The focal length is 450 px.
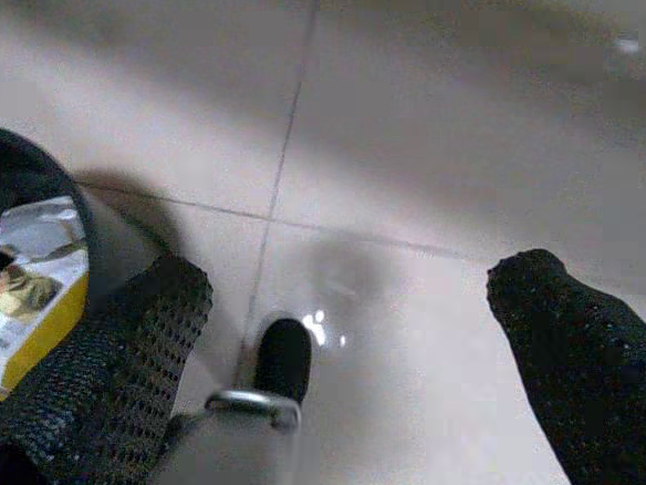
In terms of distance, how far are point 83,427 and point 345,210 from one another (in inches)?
21.99

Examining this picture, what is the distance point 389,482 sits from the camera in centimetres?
57.7

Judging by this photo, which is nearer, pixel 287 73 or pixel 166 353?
pixel 166 353

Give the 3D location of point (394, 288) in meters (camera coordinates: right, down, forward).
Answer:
(0.096, 0.062, 0.598)

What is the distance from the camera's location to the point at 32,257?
1.482 feet

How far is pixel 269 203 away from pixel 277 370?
221 mm

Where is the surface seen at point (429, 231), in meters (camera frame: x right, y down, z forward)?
(0.145, -0.014, 0.603)

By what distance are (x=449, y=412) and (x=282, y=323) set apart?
0.25 meters

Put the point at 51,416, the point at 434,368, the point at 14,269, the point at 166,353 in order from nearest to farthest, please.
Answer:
the point at 51,416 → the point at 166,353 → the point at 14,269 → the point at 434,368

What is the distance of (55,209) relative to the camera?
0.47 m

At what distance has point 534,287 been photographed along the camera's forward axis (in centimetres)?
8.4

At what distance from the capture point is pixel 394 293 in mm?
597

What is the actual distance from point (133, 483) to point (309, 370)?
517mm

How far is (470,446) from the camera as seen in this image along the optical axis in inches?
22.82

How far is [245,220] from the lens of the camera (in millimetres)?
609

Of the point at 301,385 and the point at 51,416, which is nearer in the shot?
the point at 51,416

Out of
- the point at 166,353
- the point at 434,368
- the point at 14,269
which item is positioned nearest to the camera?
the point at 166,353

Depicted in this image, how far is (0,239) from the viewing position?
45.8cm

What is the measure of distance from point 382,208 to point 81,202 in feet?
1.23

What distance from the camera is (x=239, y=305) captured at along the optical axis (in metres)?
0.60

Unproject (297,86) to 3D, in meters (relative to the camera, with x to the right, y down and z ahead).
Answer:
(-0.037, -0.219, 0.620)

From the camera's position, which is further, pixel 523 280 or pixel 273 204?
pixel 273 204

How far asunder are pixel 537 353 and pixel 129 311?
0.07 metres
